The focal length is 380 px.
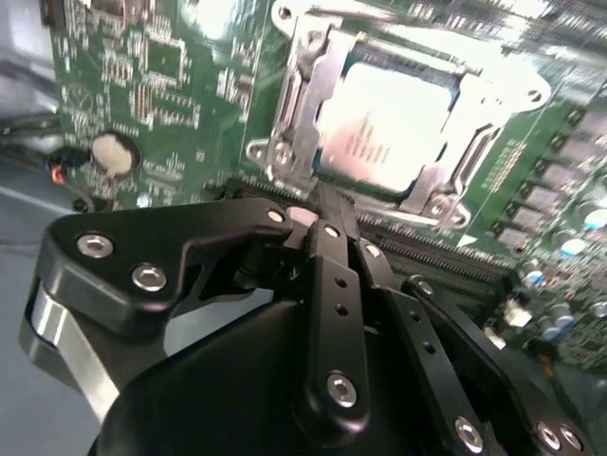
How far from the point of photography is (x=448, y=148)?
0.145m

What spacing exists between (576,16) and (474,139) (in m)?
0.047

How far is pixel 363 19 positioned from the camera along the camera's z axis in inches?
5.14

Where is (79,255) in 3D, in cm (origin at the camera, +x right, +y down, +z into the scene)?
(-4.1, 0.6, 6.9)

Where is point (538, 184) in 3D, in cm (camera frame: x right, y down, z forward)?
(9.3, -1.6, 14.7)

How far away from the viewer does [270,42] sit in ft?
0.468

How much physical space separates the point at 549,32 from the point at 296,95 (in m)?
0.088

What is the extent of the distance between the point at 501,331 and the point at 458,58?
0.123 metres

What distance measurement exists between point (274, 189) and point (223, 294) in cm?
7.9

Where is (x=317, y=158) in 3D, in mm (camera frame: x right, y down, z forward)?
(6, -28, 158)

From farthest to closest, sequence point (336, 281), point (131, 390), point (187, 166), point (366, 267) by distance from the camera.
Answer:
1. point (187, 166)
2. point (366, 267)
3. point (336, 281)
4. point (131, 390)

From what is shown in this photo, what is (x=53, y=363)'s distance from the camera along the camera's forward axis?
0.255ft

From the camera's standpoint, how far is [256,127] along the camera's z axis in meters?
0.162

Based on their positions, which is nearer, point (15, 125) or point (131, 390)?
point (131, 390)

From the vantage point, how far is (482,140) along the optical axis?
144mm

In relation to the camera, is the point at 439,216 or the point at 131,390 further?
the point at 439,216

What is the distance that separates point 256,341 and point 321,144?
0.098 m

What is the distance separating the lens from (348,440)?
0.200 ft

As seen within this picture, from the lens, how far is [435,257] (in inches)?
7.04

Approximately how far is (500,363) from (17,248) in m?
0.199

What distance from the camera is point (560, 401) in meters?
0.176

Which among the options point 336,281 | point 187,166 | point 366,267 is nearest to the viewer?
point 336,281

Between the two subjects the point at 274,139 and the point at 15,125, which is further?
the point at 15,125
